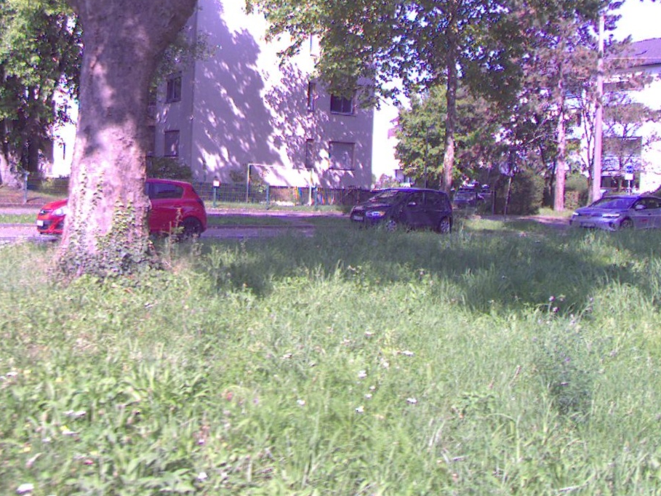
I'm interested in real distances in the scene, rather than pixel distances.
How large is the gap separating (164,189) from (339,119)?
22.7 meters

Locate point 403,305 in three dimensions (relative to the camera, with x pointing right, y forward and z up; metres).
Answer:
(0.58, 6.22, -0.46)

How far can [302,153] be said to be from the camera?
36.8 meters

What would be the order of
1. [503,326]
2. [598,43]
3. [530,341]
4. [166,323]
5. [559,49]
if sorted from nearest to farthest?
[166,323], [530,341], [503,326], [559,49], [598,43]

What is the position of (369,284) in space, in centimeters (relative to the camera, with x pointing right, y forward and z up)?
(33, 660, -31)

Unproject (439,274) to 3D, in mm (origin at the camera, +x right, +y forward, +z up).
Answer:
(1128, 7950, -264)

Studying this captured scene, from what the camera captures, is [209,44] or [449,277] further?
[209,44]

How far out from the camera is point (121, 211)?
621 cm

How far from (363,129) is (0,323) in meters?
35.0

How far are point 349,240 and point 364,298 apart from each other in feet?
13.4

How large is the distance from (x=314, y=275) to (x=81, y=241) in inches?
99.1

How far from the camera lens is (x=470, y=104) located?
48.8 meters

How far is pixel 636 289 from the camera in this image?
24.8 feet

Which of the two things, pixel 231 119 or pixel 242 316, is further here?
pixel 231 119

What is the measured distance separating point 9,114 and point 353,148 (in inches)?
752

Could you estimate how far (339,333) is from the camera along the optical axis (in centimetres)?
541

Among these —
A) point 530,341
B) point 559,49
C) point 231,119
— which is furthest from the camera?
point 559,49

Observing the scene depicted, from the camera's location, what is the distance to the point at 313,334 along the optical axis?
518cm

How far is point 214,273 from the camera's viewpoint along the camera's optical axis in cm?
708

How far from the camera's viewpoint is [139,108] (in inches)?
249

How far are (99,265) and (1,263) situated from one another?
205cm

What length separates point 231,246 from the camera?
375 inches

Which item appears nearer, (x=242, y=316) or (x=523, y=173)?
(x=242, y=316)
